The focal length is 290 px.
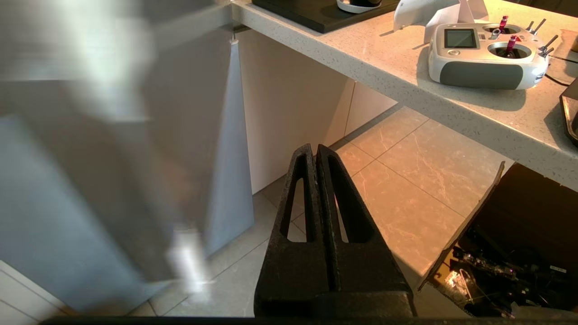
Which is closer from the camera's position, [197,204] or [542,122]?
[542,122]

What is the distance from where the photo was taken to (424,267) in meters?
1.12

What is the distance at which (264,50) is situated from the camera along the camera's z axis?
0.86 metres

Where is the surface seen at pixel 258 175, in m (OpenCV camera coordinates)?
(-0.131, 0.049, 1.197)

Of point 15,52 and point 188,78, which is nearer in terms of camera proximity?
point 15,52

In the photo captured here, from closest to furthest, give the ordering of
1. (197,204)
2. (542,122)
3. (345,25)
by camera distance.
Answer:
(542,122) → (345,25) → (197,204)

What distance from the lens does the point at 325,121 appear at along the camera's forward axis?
1313 mm

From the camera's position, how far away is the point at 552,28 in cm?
64.0

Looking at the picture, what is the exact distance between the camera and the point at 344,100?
1.32m

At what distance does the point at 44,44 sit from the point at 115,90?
126 mm

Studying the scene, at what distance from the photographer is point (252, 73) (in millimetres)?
875

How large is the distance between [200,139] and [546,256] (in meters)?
1.25

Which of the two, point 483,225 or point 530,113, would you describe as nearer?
point 530,113

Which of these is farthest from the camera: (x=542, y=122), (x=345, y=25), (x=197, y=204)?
(x=197, y=204)

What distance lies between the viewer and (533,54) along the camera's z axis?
40.6 cm

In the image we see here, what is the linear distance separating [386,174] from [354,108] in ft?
1.22

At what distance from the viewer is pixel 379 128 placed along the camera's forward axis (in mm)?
1730

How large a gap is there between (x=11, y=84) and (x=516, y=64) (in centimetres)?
76.0

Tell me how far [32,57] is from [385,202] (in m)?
1.29

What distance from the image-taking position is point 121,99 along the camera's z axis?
57.9 centimetres

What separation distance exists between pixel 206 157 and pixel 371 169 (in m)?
0.95

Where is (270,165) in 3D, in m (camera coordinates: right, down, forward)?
(-0.084, 0.008, 1.210)

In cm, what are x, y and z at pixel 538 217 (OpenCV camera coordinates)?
(85.2, 18.5, 98.1)
